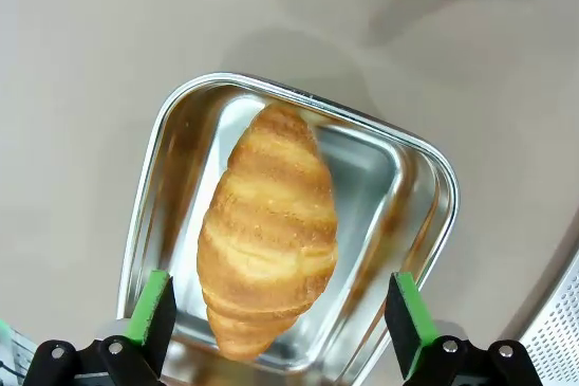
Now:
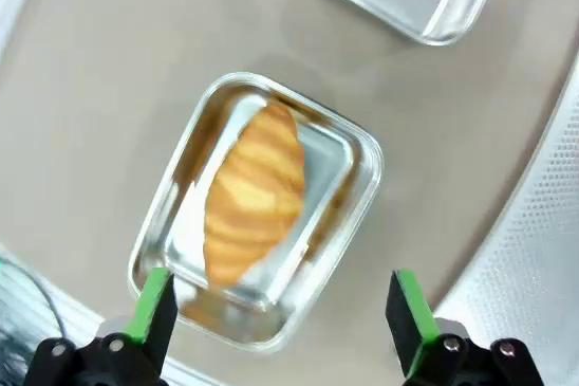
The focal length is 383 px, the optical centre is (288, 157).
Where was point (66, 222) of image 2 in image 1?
[44, 283]
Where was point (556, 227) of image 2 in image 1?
out of view
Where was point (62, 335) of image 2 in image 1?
hidden
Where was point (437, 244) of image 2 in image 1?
[517, 259]
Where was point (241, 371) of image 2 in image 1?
out of view
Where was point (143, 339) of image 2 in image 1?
on the gripper
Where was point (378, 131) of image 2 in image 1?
[435, 123]
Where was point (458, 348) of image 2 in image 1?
on the gripper
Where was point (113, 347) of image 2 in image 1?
on the gripper
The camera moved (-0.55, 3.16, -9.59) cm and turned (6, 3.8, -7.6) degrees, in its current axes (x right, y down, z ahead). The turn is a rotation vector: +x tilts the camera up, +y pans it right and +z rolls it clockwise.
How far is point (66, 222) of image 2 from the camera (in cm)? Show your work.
Same point in image 1: (44, 283)
Lens distortion: too large to triangulate
Depth ≈ 30.8 cm
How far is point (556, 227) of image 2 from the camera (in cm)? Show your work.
Same point in image 1: out of view, so can't triangulate
Depth ≈ 30.6 cm
